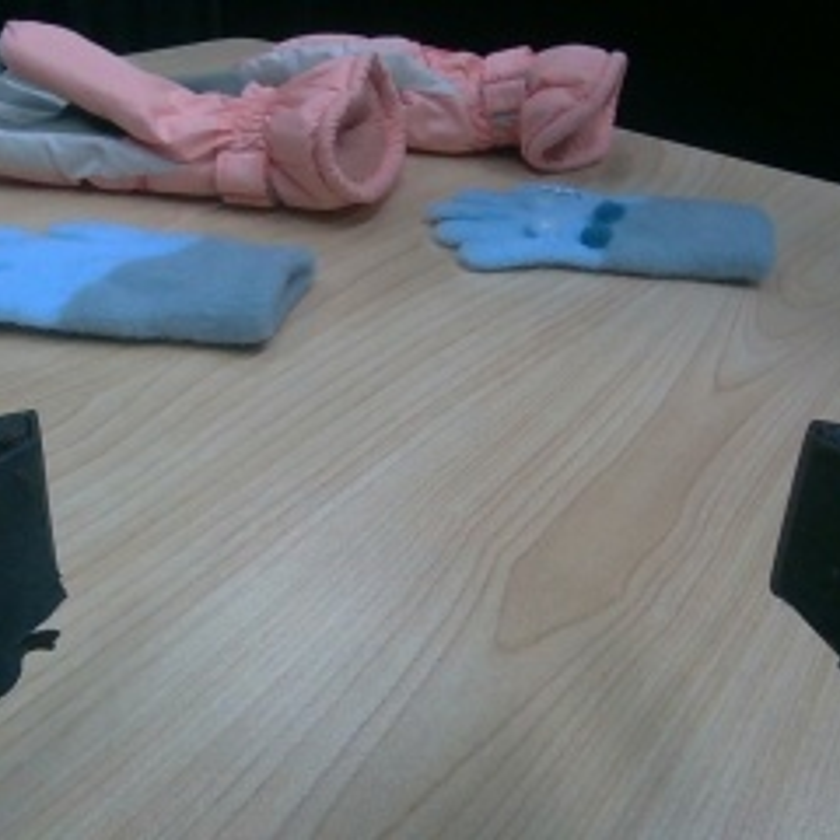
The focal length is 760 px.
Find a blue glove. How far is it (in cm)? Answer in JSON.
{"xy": [526, 225], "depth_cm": 30.9}
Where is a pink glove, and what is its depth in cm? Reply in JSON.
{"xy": [295, 145], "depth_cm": 28.9}
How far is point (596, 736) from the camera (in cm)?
13.7
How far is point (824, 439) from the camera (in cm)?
8.3
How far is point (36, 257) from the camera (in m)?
0.263
